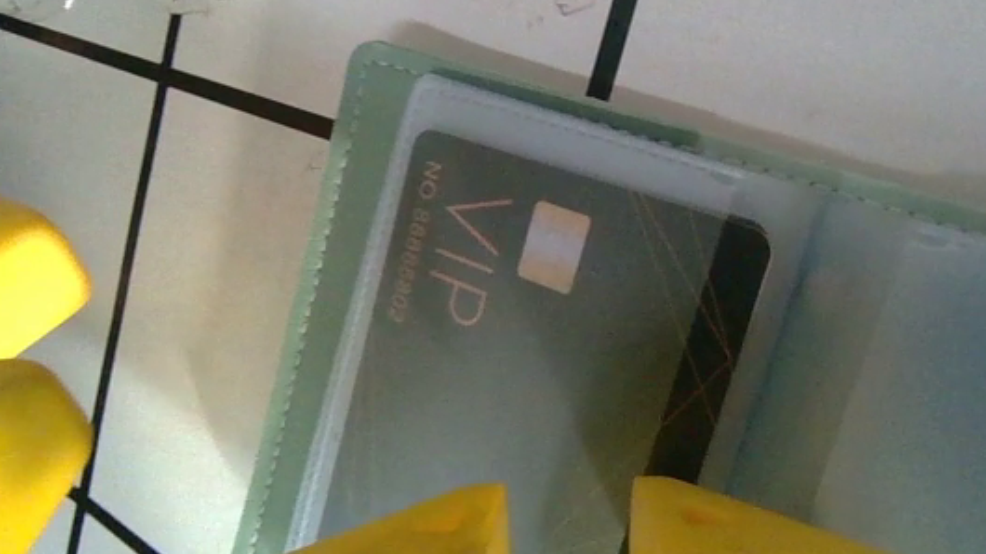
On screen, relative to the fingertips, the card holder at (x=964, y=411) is higher.
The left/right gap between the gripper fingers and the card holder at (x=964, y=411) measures 4.1 cm right.
